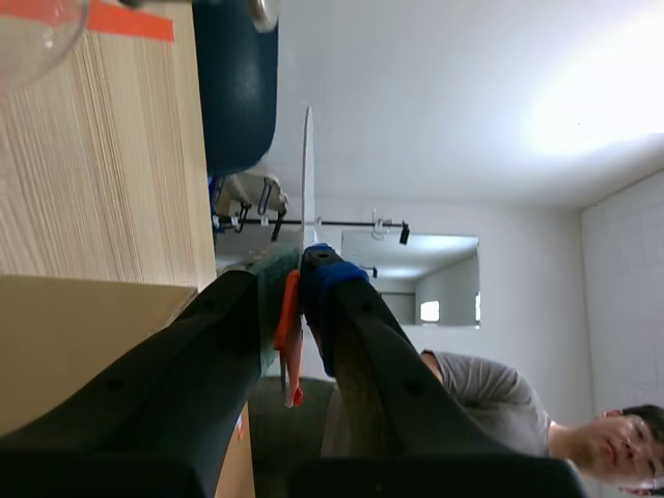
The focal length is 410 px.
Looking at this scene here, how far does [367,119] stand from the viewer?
169.6 centimetres

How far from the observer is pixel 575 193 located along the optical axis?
2.25m

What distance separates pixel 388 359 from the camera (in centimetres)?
7.3

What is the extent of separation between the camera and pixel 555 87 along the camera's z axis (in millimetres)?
1415

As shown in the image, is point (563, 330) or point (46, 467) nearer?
point (46, 467)

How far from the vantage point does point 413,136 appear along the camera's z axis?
5.887 feet

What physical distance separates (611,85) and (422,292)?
5.784ft

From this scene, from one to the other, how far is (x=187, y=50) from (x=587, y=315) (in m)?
2.62

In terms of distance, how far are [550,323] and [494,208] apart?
30.01 inches

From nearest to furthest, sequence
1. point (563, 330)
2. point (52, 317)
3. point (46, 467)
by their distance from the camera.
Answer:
point (46, 467) < point (52, 317) < point (563, 330)

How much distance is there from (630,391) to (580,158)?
3.971ft

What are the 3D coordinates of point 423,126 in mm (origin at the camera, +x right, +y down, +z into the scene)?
(362, -510, 1715)

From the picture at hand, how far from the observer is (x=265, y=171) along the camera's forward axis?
7.063 feet

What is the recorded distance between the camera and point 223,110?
53.4 cm

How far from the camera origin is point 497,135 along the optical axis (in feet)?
5.71

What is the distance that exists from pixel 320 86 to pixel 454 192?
1162 millimetres

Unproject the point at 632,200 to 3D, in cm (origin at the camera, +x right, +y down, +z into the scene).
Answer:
(150.7, -23.5, 205.2)

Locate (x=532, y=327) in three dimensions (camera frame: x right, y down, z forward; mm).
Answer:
(1153, 479, 2391)

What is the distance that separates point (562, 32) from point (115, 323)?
56.18 inches

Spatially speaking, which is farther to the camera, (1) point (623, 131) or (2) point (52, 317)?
(1) point (623, 131)

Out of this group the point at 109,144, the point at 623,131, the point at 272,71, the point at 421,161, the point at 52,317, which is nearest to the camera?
the point at 52,317

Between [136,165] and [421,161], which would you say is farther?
[421,161]

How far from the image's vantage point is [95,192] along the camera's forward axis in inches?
11.39
